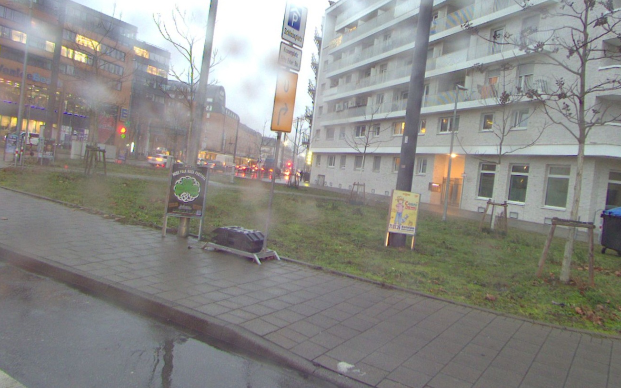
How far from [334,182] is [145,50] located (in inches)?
1463

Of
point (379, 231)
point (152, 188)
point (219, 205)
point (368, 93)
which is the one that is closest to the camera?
point (379, 231)

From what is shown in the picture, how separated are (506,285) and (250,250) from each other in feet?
13.4

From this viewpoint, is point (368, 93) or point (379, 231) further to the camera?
point (368, 93)

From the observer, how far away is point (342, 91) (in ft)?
167

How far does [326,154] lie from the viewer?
5611 centimetres

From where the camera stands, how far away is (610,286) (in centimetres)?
782

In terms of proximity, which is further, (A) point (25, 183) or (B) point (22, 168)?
(B) point (22, 168)

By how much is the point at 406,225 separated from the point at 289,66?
15.1 feet

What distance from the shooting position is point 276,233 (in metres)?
10.3

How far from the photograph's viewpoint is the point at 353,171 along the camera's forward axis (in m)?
49.2

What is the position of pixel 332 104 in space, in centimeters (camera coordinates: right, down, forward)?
(262, -1032, 5578)

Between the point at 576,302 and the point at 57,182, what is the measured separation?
14.9m

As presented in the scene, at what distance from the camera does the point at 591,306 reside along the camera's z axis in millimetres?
6595

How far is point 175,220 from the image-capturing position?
996 centimetres

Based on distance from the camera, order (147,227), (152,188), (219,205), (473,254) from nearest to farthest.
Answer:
(147,227), (473,254), (219,205), (152,188)

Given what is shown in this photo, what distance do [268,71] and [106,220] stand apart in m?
4.54

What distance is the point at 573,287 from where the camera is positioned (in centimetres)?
766

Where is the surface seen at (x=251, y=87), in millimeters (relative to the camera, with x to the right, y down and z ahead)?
(-859, -1500, 6903)

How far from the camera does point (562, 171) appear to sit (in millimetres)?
27108

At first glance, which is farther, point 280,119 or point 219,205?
point 219,205

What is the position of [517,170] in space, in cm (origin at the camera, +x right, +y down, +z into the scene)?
(1339, -149, 2985)

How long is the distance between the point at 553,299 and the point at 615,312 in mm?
794
